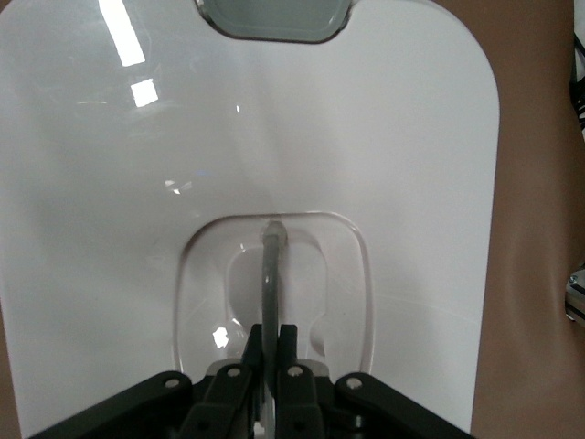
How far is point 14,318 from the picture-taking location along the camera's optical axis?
14.6 centimetres

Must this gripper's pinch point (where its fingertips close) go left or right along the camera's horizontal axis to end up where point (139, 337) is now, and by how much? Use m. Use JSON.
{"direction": "left", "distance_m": 0.060}

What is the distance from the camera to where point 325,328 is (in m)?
0.169

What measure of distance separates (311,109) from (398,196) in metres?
0.056

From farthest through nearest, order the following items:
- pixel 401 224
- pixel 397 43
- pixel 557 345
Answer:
1. pixel 557 345
2. pixel 401 224
3. pixel 397 43

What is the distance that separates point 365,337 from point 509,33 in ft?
1.413

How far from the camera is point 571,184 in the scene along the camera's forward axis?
0.470 m

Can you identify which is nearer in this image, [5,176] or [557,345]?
[5,176]

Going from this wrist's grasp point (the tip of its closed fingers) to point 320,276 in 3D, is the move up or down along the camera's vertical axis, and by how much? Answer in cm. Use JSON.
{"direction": "up", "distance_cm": 3.7}

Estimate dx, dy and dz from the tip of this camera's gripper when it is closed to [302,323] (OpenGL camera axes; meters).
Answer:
(0.013, 0.016, -0.002)

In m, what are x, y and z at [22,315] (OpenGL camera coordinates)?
(-0.114, -0.038, -0.147)

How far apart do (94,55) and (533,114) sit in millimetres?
493

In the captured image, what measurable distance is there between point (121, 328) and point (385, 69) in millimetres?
162

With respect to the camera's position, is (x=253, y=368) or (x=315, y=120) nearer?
(x=253, y=368)

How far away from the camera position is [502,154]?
0.457m

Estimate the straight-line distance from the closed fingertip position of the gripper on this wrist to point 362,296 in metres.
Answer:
0.051

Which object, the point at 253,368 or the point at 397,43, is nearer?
the point at 253,368

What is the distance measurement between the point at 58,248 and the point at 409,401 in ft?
0.477

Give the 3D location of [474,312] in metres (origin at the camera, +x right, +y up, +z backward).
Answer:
(0.089, -0.044, -0.174)

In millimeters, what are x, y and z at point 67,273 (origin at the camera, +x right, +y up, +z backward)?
(-97, -21, -150)

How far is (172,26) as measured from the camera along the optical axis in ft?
0.437

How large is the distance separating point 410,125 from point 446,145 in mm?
19

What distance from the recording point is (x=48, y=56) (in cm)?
13.0

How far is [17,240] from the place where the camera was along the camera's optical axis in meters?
0.141

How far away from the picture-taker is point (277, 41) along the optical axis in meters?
0.139

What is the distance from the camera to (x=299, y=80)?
0.145 metres

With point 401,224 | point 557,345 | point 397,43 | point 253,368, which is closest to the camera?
point 253,368
